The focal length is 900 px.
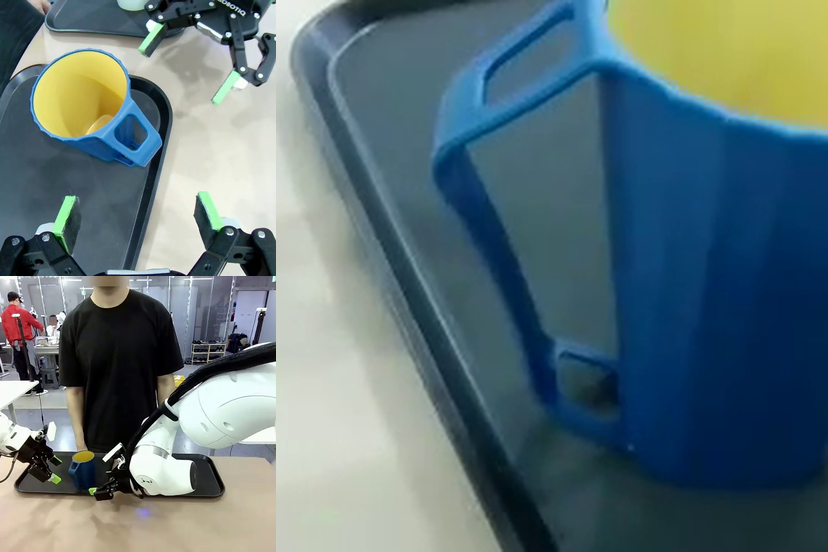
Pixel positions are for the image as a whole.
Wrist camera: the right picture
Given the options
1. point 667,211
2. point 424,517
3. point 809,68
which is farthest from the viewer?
point 424,517

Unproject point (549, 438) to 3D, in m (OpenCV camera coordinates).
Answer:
(-0.001, 0.043, 0.236)

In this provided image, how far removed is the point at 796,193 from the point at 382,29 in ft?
0.95

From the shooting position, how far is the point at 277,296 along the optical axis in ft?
0.91

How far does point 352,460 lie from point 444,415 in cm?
3.1

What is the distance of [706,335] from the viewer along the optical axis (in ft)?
0.58

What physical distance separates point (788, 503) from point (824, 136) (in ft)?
0.39

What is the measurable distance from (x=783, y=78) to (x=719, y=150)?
0.221 ft

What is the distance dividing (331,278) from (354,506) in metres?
0.09

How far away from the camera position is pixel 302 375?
10.05 inches

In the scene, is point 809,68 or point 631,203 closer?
point 631,203

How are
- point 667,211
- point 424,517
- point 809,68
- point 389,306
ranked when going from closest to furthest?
1. point 667,211
2. point 809,68
3. point 424,517
4. point 389,306

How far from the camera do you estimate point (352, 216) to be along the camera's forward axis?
28.1 cm

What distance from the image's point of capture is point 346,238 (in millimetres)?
297

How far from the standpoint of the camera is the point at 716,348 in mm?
179

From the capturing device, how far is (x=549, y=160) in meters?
0.32

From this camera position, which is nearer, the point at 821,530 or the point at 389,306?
the point at 821,530

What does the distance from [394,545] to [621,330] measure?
7.9 cm

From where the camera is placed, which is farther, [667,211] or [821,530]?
[821,530]

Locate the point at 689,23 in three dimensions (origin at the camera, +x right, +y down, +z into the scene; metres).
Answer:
(0.029, -0.054, 0.188)

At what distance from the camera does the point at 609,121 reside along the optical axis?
16.1cm

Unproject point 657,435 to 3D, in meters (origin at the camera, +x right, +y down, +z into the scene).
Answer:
(0.025, 0.038, 0.214)

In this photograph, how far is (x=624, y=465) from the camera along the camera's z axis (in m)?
0.23
